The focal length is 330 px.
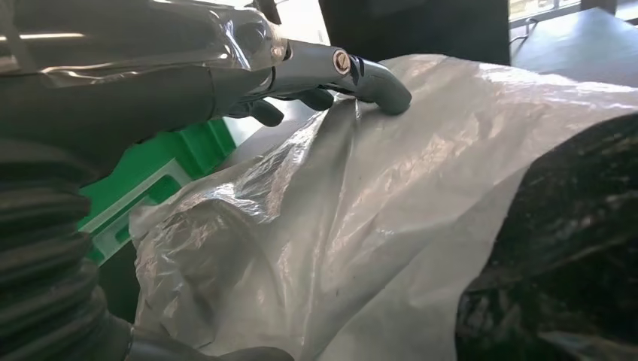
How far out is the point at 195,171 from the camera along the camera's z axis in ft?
1.120
